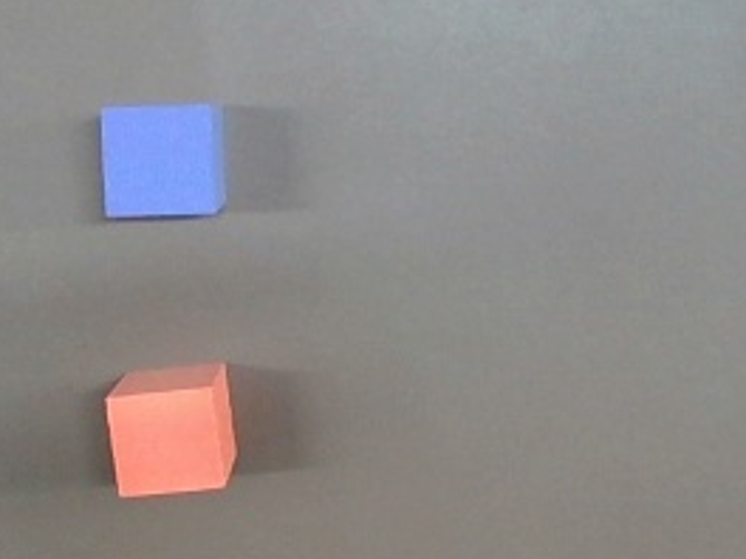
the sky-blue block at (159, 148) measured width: 6.5cm
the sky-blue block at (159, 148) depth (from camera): 59.8cm
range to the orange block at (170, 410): 62.5cm
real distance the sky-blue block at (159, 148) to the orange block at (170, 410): 15.0cm
